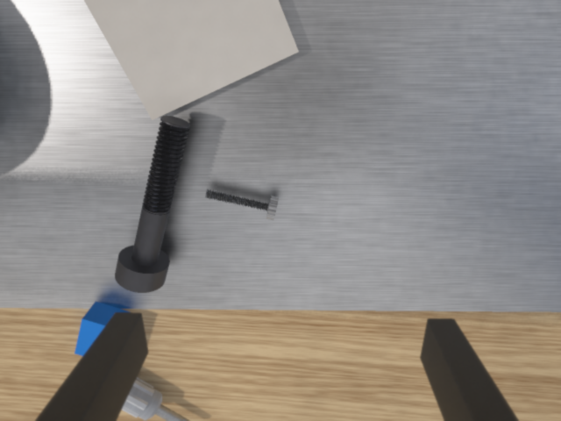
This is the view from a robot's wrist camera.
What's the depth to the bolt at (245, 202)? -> 23.2 cm or so.
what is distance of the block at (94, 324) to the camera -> Close to 26.3 cm.
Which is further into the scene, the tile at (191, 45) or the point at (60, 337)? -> The point at (60, 337) is further away.
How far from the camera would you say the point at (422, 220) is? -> The point at (422, 220) sits about 24.3 cm away.
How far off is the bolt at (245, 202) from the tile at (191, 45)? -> Somewhere around 8.9 cm.
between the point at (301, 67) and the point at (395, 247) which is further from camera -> The point at (395, 247) is more distant.
